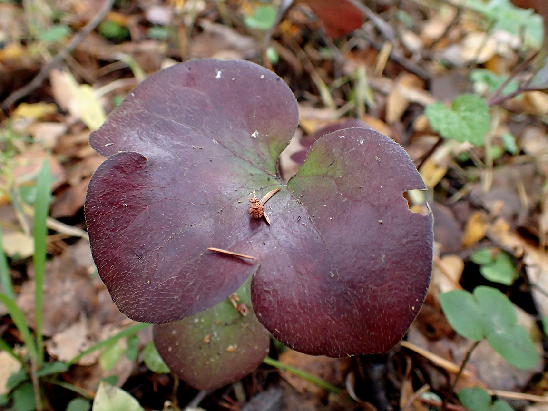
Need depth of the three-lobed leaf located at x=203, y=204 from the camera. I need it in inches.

around 4.2 in

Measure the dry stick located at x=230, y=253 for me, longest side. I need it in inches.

around 0.4 in

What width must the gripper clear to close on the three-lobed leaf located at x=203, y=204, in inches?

around 3.3 in

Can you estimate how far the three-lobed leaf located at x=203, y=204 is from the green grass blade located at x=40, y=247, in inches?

around 2.6 in

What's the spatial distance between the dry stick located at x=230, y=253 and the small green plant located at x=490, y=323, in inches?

around 3.4 in

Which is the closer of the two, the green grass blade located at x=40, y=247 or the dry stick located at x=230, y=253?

the dry stick

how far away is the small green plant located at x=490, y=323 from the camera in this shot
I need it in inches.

around 5.3 in

